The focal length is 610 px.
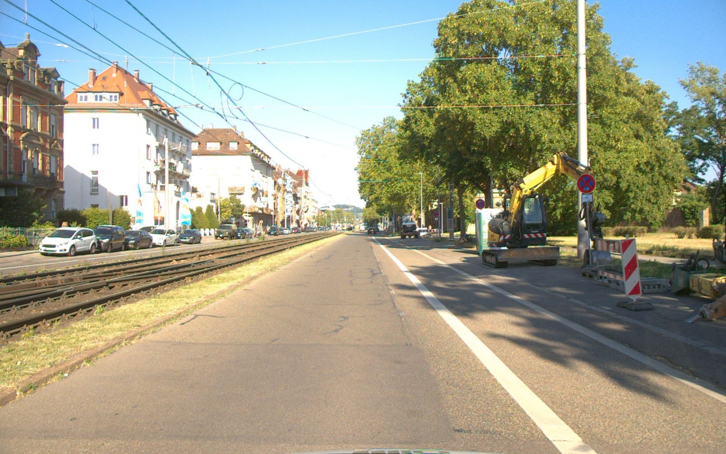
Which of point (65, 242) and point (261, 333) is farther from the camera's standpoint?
point (65, 242)

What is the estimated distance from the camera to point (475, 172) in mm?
41450

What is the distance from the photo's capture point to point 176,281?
53.5 feet

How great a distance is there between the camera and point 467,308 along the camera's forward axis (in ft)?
39.2

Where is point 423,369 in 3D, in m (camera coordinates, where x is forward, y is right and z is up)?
(6.68, 0.59, -1.52)

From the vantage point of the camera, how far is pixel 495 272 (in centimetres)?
2081

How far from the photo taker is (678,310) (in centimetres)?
1101

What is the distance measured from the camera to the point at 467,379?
6.33 meters

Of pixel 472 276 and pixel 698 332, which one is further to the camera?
pixel 472 276

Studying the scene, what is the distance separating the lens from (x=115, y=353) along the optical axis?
7246mm

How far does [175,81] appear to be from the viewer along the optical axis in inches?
818

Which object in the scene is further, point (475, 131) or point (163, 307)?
point (475, 131)

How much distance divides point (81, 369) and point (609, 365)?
19.6ft

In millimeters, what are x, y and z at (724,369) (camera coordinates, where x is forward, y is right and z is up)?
(6985, 4071, -1595)

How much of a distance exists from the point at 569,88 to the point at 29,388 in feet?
103

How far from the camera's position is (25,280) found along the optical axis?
17.2 m

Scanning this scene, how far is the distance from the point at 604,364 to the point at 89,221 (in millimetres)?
57222

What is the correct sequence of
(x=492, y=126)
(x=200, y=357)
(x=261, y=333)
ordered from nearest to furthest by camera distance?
(x=200, y=357) < (x=261, y=333) < (x=492, y=126)

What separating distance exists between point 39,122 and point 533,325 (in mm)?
54489

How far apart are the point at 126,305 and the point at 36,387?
683 cm

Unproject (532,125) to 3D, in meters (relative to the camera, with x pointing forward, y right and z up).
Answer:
(30.17, 8.10, 4.59)

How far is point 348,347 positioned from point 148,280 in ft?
35.7

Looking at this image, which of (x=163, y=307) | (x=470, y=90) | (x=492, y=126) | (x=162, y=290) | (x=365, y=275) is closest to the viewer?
(x=163, y=307)
